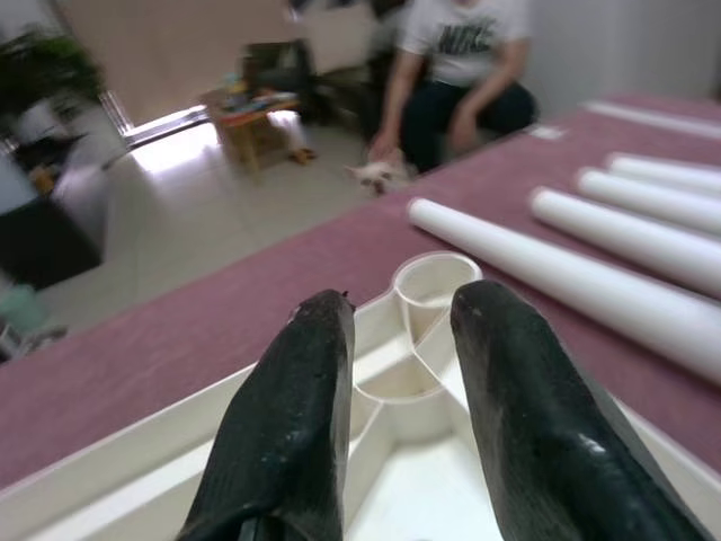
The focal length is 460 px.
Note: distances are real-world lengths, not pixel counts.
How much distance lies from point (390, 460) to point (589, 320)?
0.521 ft

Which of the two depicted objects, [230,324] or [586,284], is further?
[230,324]

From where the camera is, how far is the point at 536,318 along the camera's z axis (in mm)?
77

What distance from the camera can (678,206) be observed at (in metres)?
0.368

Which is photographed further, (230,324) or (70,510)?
(230,324)

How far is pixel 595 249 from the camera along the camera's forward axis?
1.257ft

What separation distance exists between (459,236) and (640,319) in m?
0.155

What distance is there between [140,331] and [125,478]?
170 mm

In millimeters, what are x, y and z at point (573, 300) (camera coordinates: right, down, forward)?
(139, 21, 303)

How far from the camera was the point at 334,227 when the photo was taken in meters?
0.491

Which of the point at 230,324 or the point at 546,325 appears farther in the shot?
the point at 230,324

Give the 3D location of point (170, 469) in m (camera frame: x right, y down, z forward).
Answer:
(-0.113, 0.117, 0.266)

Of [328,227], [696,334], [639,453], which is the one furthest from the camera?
[328,227]

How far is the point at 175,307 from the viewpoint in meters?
0.430

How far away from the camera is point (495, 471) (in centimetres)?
7.1

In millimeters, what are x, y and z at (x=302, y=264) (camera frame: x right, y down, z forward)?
(-59, -5, 441)

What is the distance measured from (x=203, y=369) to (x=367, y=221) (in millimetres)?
225

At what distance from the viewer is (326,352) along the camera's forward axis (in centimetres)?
7.0

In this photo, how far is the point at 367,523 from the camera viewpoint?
0.228 meters

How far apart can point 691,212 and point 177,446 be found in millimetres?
407

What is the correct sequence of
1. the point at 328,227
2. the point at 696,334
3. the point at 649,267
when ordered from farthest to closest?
the point at 328,227
the point at 649,267
the point at 696,334

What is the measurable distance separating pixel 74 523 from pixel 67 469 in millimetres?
30

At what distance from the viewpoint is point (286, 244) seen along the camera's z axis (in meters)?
0.488
